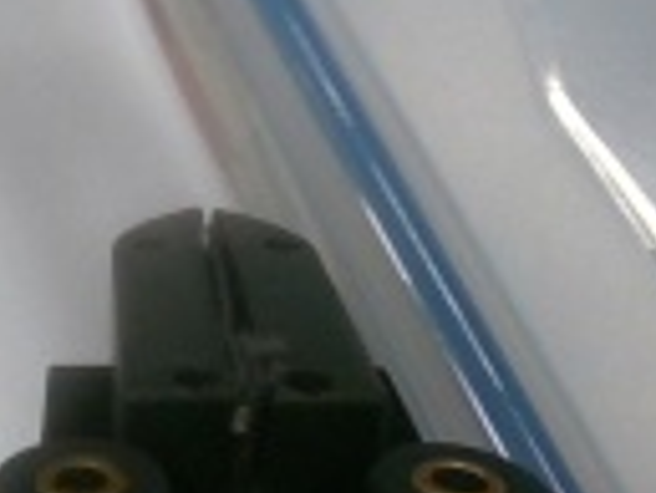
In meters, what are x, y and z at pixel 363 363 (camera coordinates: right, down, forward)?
(0.002, 0.009, 0.086)

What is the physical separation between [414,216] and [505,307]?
0.065 feet

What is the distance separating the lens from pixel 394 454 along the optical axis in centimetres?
7.9

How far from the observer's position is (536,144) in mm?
186

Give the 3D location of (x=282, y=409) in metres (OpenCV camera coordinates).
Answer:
(-0.003, 0.011, 0.079)

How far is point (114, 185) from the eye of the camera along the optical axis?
0.178m

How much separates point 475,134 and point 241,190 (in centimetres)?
3.8

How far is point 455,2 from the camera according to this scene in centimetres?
20.2

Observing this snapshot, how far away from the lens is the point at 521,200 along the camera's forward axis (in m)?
0.179

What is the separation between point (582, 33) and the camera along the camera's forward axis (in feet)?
0.653

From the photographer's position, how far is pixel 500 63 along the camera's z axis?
0.639 ft

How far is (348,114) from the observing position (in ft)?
0.616

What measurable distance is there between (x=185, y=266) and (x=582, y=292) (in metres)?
0.085

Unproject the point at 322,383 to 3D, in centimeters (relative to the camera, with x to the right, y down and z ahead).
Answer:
(-0.1, 1.0, 8.3)

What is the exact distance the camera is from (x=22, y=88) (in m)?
0.188
